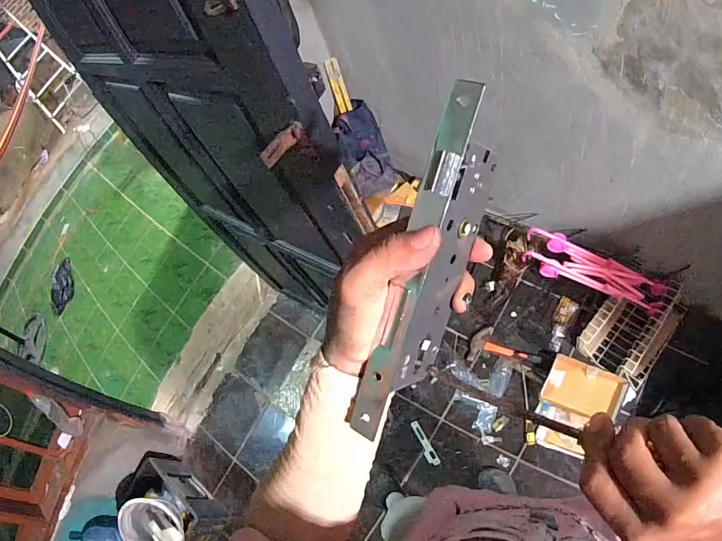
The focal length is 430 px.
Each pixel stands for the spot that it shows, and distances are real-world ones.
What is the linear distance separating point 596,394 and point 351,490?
1267 millimetres

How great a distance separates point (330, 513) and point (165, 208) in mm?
2476

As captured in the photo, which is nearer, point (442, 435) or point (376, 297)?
point (376, 297)

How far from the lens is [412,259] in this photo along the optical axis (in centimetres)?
23.5

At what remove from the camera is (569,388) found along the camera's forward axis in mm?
1300

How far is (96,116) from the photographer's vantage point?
3112 mm

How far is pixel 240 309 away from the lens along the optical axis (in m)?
1.87

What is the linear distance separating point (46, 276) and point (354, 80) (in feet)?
8.91

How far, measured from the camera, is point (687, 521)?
0.14 m

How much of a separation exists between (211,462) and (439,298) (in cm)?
166.3

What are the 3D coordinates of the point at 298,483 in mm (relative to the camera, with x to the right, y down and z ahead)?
(-56, 170, 309)

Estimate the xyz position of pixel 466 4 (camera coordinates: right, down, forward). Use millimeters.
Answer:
(250, -698, 933)

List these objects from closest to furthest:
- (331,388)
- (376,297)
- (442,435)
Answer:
1. (376,297)
2. (331,388)
3. (442,435)

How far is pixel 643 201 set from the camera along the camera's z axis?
1099 millimetres

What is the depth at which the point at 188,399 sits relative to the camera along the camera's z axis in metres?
1.78

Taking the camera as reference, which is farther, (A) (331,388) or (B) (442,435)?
(B) (442,435)

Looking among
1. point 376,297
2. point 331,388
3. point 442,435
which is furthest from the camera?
point 442,435

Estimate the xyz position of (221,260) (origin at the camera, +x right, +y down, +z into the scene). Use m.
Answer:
(-0.708, -0.043, 2.071)

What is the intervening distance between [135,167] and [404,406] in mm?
2666

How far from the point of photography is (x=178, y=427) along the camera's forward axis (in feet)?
5.53

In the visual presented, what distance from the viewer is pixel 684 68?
67.0 cm

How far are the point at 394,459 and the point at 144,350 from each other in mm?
1341
